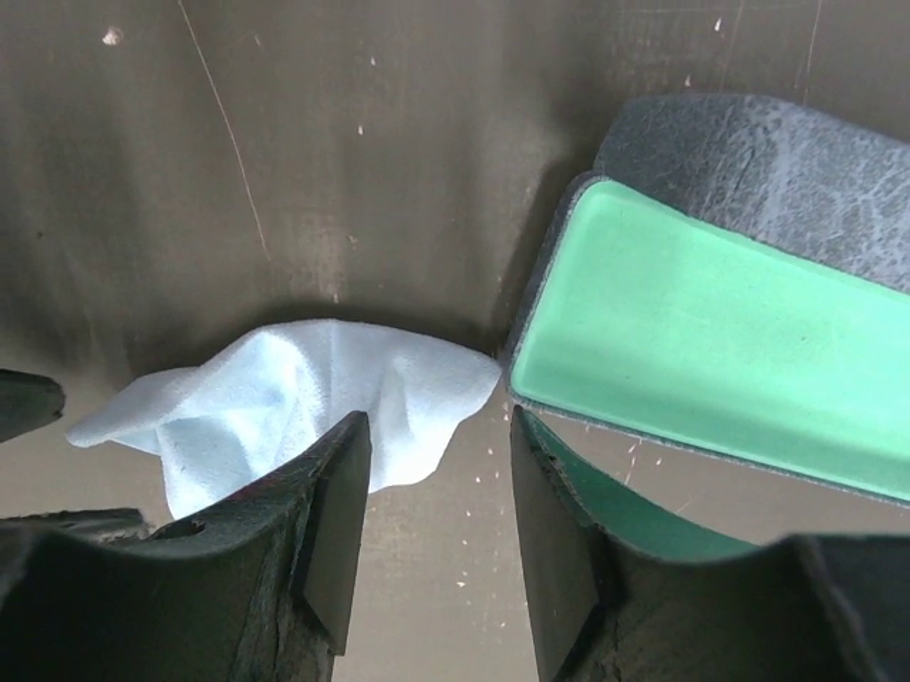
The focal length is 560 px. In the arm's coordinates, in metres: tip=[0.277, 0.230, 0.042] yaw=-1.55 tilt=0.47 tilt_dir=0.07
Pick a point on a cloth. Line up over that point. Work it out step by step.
Cloth: pixel (222, 422)
Where the gripper would land: (443, 386)
Error right in the picture ~ -0.069 m
Error up in the picture ~ -0.014 m
Picture right, in the arm's axes = (cos(yaw), sin(yaw)) = (cos(-1.55), sin(-1.55)) = (0.021, -1.000)
Picture up, in the arm's axes = (-sin(yaw), cos(yaw)) = (1.000, 0.021)
Move = error right * picture right + error up * picture up = -0.069 * (0.021, -1.000) + (-0.014) * (1.000, 0.021) = (-0.015, 0.069) m
Goal = tip + move = (0.277, 0.230) + (-0.015, 0.069) = (0.262, 0.299) m
Length of the move = sqrt((-0.015)**2 + 0.069**2) = 0.071 m
Lined up before the move (within 0.02 m)? 0.071 >= 0.02, so no
